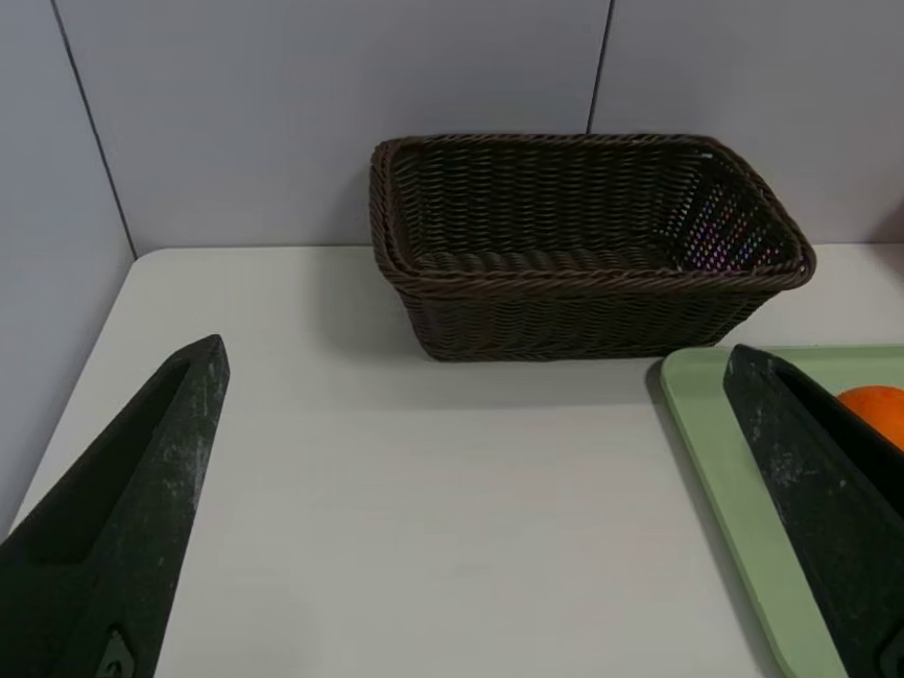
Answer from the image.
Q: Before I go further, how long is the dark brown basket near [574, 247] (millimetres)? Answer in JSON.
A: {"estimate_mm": 290}
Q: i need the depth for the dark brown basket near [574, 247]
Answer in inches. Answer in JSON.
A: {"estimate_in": 23.7}
